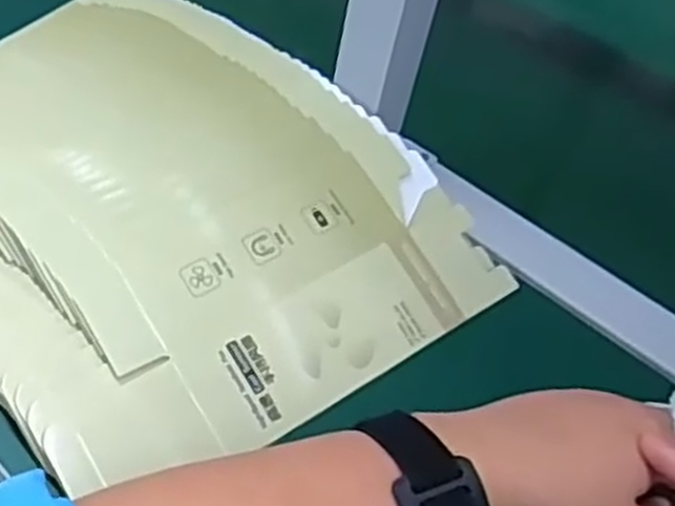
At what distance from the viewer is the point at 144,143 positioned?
1.552 ft

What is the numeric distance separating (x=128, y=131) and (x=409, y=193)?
172 millimetres

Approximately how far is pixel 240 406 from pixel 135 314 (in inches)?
2.75

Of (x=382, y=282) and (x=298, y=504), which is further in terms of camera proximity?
(x=382, y=282)

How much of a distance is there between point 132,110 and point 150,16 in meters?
0.096

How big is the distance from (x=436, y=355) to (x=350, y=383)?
2.23 inches

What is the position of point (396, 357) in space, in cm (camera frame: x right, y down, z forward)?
(2.9, 5.6, 46.8)

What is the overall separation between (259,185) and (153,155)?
0.063 meters

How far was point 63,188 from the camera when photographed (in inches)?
17.37

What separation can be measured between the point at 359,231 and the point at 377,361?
76 mm

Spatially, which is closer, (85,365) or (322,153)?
(85,365)

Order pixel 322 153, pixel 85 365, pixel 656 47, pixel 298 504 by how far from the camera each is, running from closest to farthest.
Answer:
1. pixel 298 504
2. pixel 85 365
3. pixel 322 153
4. pixel 656 47

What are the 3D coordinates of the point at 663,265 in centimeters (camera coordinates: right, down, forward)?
(34.8, 1.1, 99.8)

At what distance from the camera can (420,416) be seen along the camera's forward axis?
368 millimetres

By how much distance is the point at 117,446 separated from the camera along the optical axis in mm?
382

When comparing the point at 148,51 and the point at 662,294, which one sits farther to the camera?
the point at 662,294

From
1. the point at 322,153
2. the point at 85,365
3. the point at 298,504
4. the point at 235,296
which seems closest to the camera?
the point at 298,504

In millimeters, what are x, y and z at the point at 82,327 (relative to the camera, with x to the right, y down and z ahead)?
(-128, 37, 408)

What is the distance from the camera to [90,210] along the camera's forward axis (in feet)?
1.439

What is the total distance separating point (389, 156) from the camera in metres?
0.521

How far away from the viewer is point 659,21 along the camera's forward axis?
0.914m

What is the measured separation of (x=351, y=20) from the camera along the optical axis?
0.517 metres

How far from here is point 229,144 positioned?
488 mm
